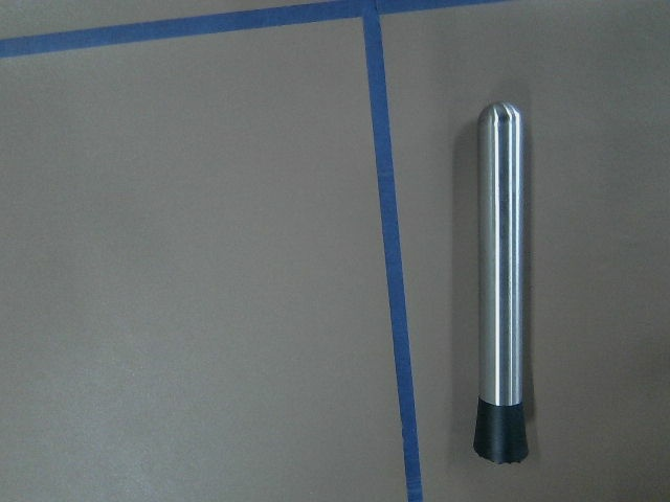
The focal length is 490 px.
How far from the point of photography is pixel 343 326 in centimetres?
30.0

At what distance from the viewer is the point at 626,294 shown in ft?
0.984

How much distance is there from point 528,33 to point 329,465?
28.8cm

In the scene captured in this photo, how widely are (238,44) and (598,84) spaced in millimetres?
207

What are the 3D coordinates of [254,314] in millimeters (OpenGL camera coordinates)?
(-49, -37, -298)

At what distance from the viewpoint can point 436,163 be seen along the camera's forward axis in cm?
28.6

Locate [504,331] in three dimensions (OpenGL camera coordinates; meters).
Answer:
(0.098, -0.045, -0.284)

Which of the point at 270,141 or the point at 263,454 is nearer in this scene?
the point at 270,141

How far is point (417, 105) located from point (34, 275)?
24.9 centimetres

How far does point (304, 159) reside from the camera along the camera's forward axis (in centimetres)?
28.4

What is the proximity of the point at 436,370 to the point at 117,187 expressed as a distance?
0.222 m

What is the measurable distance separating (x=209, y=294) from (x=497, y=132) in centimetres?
19.1

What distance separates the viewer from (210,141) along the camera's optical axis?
0.282m

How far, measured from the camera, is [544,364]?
30.7 centimetres

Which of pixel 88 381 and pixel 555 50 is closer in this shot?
pixel 555 50

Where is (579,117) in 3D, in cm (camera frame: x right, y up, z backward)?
(14.2, 7.9, -28.3)

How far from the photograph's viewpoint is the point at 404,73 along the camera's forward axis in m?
0.277

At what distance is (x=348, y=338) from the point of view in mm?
302

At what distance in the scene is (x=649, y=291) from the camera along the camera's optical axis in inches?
11.81

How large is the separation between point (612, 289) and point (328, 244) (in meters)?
0.177

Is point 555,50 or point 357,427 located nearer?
point 555,50
